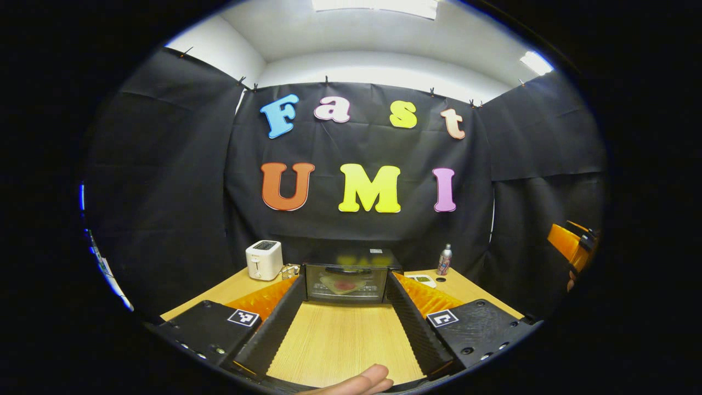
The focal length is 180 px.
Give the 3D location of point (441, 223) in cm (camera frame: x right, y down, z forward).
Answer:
(56.9, 15.4, 96.5)

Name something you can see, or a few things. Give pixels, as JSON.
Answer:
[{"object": "table", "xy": [340, 340]}]

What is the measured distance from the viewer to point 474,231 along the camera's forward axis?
3.121ft

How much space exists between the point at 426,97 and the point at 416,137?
0.424 metres

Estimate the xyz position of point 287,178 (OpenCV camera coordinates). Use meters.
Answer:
(-0.345, -0.142, 0.932)

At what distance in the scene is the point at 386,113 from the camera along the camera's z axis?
0.970 meters

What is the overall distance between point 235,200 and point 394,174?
3.133 feet

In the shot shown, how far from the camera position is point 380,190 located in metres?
0.979

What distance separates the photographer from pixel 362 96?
958 millimetres

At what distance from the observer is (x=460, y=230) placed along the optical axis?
0.965 m

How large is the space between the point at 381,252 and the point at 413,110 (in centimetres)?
101.4

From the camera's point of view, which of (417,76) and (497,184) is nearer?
(497,184)

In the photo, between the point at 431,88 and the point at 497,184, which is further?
the point at 431,88

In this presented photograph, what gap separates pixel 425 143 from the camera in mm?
971

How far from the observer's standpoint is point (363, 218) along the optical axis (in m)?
0.964

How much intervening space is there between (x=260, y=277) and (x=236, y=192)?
57.6 centimetres

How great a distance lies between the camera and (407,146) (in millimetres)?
981
